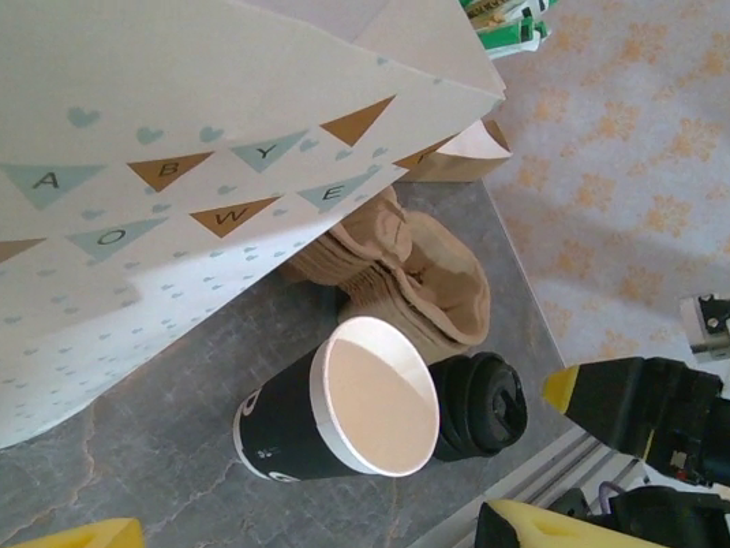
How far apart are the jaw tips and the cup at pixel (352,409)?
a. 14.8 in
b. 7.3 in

b. 7.3 in

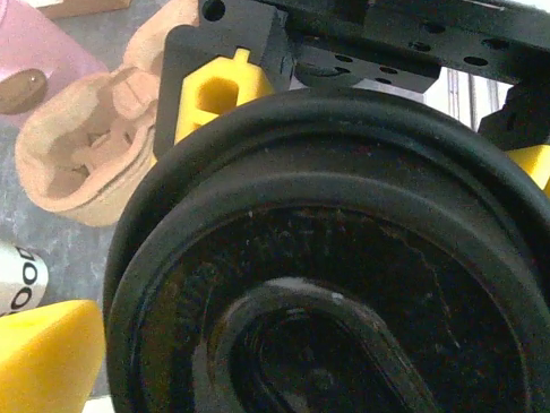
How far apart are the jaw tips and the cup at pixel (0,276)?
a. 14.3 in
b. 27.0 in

a. 14.3 in

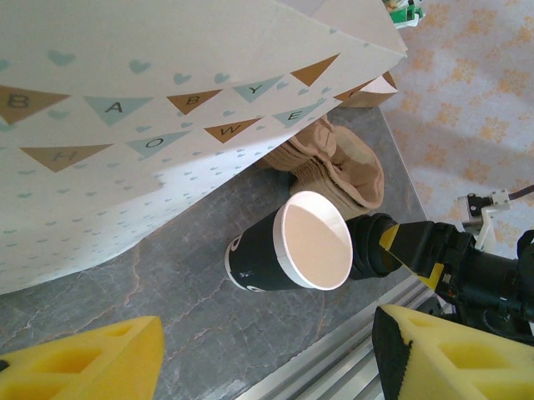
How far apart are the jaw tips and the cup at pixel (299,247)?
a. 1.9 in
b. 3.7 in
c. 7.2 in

c. 7.2 in

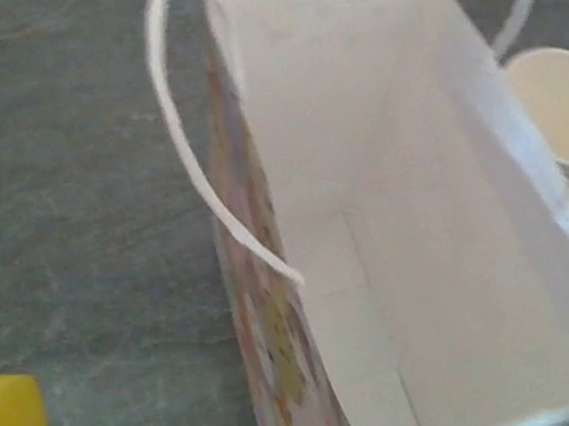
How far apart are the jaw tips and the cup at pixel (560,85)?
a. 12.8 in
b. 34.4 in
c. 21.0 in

a. 12.8 in

